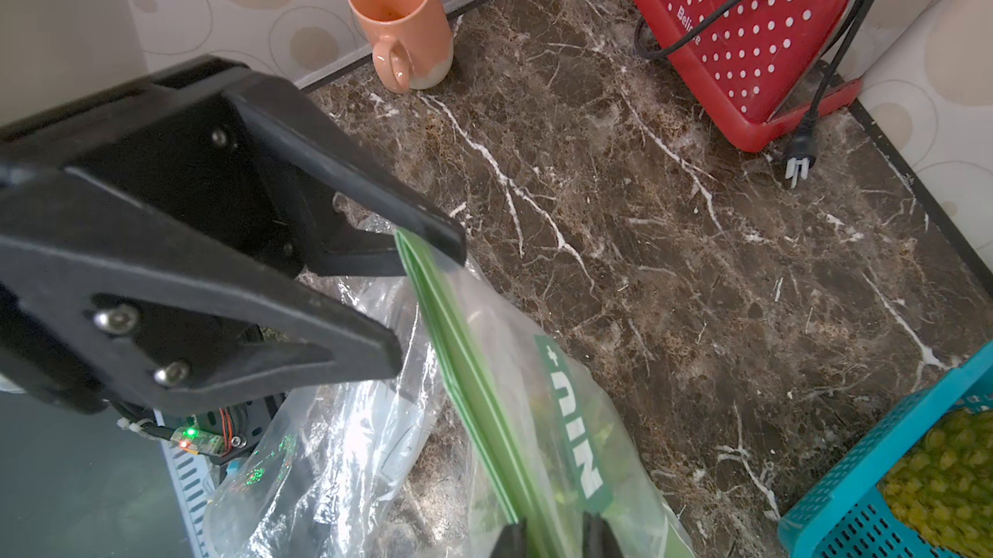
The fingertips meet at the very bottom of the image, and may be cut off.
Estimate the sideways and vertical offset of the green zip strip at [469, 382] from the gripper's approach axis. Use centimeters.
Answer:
Left by 2.4 cm, up by 2.6 cm.
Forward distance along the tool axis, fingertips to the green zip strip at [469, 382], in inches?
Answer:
1.0 in.
